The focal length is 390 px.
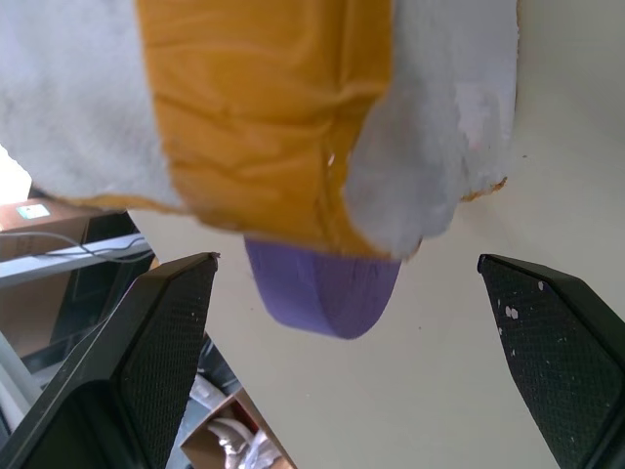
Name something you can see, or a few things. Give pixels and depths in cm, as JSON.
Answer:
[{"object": "purple plate", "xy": [322, 288], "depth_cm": 9.6}]

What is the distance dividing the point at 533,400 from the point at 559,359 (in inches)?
0.55

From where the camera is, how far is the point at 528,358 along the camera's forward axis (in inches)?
3.19

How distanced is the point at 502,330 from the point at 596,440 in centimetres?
3.0

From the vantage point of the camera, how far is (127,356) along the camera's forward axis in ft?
0.198

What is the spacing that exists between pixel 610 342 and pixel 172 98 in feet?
0.273

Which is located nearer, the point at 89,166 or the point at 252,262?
the point at 89,166

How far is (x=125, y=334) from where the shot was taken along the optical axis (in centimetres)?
6.4

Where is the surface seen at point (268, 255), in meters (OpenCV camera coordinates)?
(-0.010, 0.005, 0.091)

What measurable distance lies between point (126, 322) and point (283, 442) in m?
0.278

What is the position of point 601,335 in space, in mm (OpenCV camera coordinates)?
(48, 17, 63)

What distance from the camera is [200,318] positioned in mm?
90

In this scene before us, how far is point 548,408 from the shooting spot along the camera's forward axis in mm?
75

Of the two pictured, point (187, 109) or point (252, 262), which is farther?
point (252, 262)

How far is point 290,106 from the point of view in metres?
0.063

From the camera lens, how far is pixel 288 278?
0.094 m

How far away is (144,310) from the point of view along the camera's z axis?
6.8 centimetres
